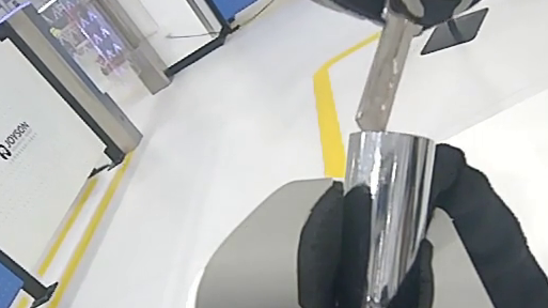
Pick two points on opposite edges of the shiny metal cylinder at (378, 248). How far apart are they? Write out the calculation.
True size ≈ 1.6 cm
Opposite edges: (345, 246), (417, 252)
Size in the image = √((417 − 345)² + (252 − 246)²) = 72 px
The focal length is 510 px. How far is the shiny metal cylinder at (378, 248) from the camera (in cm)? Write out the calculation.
Depth = focal length × true size / size in the image = 510 × 1.6 / 72 = 11.3 cm
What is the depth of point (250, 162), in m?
2.540
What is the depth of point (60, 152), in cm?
331.8
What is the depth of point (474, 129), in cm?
60.7
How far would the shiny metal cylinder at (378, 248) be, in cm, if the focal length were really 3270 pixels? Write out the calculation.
Depth = focal length × true size / size in the image = 3270 × 1.6 / 72 = 72.7 cm
